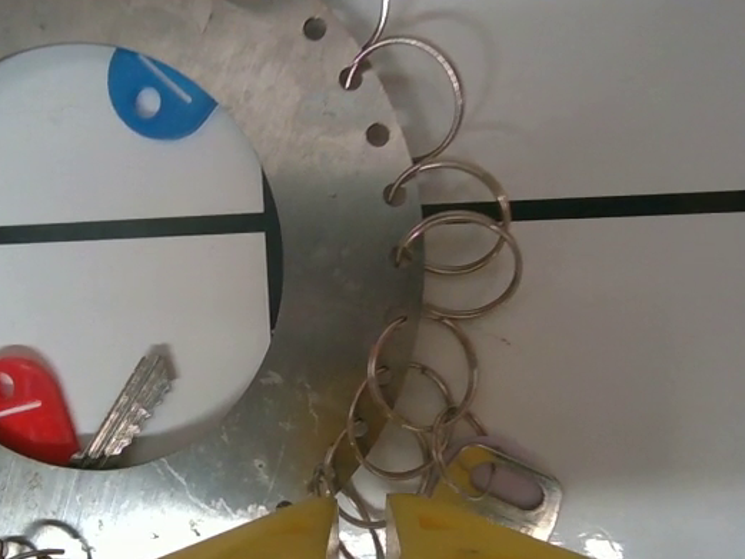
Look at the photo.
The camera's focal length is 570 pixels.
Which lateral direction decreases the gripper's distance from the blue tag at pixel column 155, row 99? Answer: left
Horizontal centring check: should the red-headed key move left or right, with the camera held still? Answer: right
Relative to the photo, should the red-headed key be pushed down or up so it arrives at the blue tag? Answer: up
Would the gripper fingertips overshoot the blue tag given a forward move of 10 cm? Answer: yes
